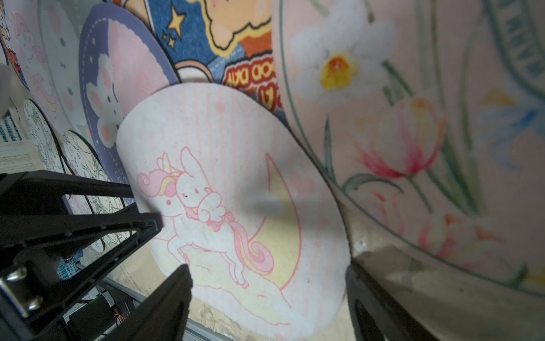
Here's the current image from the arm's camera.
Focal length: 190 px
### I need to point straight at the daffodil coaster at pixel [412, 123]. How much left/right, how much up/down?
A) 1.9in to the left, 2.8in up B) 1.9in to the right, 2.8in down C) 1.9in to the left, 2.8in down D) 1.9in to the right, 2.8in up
D) 1.9in to the right, 2.8in up

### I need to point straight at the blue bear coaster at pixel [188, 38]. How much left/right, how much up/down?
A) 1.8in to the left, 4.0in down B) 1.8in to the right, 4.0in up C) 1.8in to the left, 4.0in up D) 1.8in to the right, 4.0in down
C) 1.8in to the left, 4.0in up

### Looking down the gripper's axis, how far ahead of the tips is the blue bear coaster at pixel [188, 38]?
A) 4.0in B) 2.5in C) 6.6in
B) 2.5in

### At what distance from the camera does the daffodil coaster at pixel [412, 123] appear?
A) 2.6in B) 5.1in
A) 2.6in

